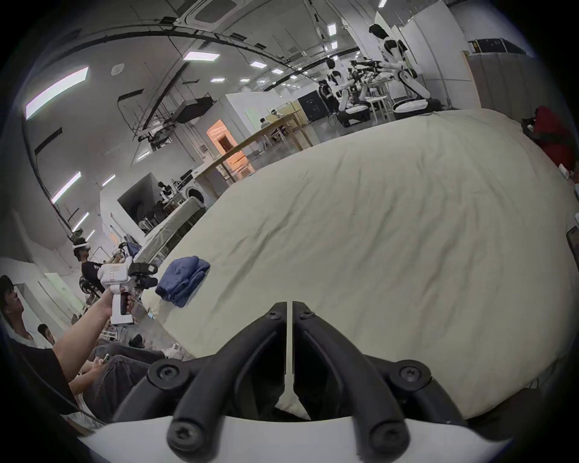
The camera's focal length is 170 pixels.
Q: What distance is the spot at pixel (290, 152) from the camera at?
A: 161.9 in.
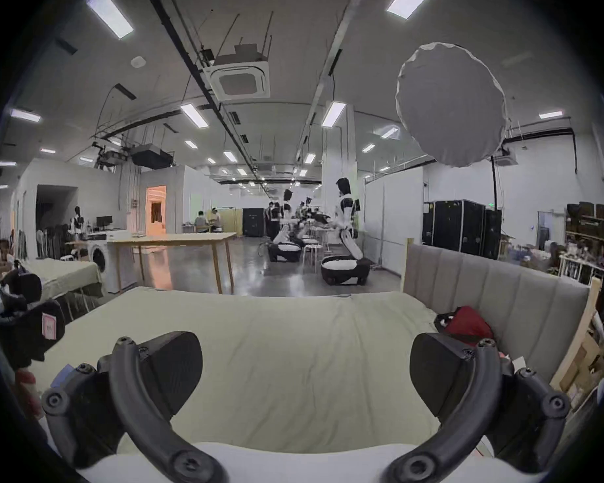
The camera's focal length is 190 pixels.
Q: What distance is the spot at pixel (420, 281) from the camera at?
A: 37.6 in.
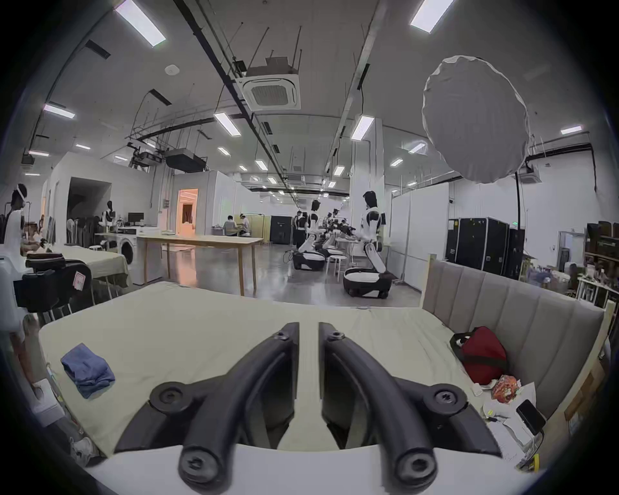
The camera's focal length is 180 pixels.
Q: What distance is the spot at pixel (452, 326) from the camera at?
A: 27.8 in.
